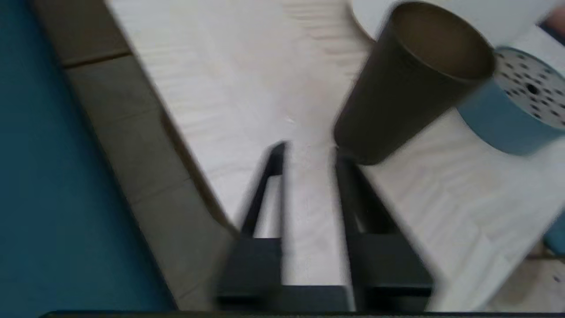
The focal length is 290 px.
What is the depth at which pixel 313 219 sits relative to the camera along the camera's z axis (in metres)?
0.231

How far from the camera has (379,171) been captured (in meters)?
0.274

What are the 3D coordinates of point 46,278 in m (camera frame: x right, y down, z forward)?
(-0.354, 0.175, 0.421)

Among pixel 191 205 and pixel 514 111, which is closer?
pixel 514 111

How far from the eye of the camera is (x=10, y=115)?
0.538 m

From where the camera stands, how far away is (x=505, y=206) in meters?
0.286

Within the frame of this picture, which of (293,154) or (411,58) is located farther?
(293,154)

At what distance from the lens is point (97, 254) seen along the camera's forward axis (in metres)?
0.461

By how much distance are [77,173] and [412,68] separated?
58.3cm

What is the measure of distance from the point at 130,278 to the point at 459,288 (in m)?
0.472

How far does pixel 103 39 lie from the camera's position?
1203mm

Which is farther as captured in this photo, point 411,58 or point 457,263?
point 457,263

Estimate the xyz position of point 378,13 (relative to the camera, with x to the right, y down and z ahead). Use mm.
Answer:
(116, -181, 350)

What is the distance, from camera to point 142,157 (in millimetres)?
1074

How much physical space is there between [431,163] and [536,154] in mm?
157

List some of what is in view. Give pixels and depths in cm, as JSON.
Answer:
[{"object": "cup", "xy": [410, 83], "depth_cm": 18.6}]

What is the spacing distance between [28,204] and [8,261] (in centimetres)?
9.0

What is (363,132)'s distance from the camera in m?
0.242
